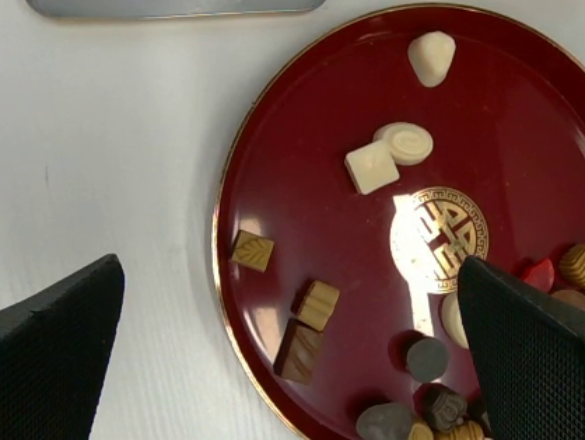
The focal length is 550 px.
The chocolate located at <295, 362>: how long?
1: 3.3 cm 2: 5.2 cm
1

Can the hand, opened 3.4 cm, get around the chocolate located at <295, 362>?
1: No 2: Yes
2

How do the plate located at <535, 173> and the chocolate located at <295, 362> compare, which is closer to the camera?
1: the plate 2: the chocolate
2

